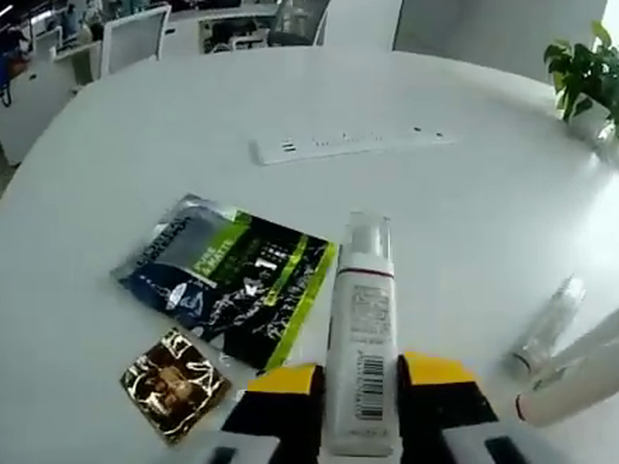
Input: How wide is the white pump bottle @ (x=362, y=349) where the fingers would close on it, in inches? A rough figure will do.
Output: Looks like 1 in.
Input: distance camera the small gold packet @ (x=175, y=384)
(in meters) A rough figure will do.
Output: 0.14 m from the camera.
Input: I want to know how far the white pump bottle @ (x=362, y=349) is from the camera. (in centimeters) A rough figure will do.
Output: The depth is 11 cm.
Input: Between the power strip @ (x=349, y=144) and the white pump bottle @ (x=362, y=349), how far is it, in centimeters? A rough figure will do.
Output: ~30 cm
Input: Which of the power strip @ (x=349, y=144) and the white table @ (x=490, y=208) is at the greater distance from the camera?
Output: The power strip, by depth.
